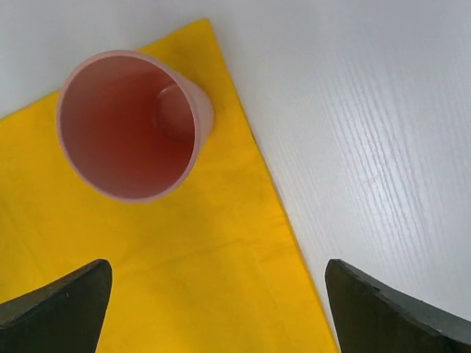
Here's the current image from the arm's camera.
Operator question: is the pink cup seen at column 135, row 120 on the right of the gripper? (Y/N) N
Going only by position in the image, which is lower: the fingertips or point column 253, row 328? In the image, point column 253, row 328 appears lower than the fingertips.
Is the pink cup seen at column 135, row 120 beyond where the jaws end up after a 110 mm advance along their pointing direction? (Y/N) Y
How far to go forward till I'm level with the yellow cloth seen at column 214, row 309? 91 mm from the fingertips.
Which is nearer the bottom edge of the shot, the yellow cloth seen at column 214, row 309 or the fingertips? The yellow cloth seen at column 214, row 309 is closer to the bottom edge than the fingertips.
